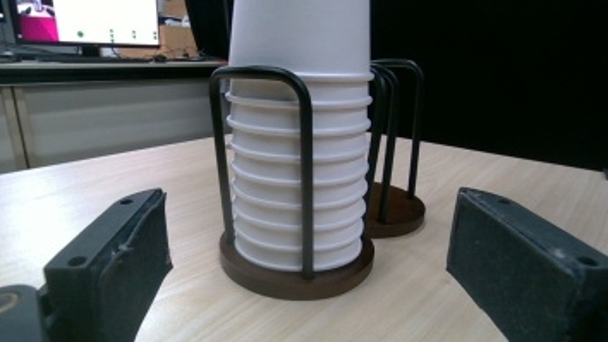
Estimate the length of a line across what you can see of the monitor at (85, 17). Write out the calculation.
Physical span ≈ 61.4 cm
Edge pixels: (11, 17), (157, 17)
Apparent span = 157 − 11 = 146 px
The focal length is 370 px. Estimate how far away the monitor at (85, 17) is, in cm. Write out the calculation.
Distance = focal length × physical span ÷ apparent span = 370 × 61.4 ÷ 146 = 155.6 cm
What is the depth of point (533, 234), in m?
0.063
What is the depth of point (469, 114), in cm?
78.1
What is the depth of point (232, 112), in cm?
21.4
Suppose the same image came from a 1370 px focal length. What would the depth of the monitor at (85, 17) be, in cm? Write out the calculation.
Distance = focal length × physical span ÷ apparent span = 1370 × 61.4 ÷ 146 = 576.2 cm
